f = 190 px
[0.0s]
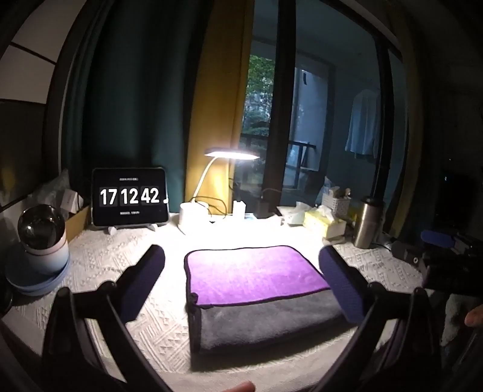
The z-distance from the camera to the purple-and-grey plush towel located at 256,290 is 32.5 cm.
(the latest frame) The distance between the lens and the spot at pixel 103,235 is 40.3 cm.
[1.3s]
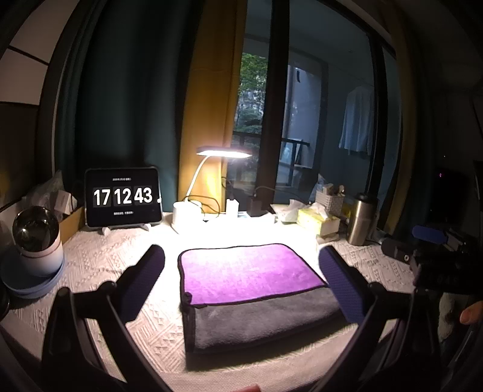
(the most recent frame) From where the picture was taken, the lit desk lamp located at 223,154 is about 43.8 cm away.
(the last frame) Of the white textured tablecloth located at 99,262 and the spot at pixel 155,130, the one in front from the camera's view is the white textured tablecloth located at 99,262.
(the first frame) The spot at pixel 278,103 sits 69.9 cm from the camera.
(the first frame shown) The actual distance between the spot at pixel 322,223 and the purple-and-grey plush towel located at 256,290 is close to 31.6 cm.
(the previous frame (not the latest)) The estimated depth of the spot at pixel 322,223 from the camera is 52.8 cm.
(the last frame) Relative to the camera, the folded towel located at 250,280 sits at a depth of 35.1 cm.
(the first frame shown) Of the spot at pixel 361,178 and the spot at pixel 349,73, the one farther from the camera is the spot at pixel 361,178.
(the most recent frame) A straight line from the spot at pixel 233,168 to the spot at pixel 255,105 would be 30.7 cm long.
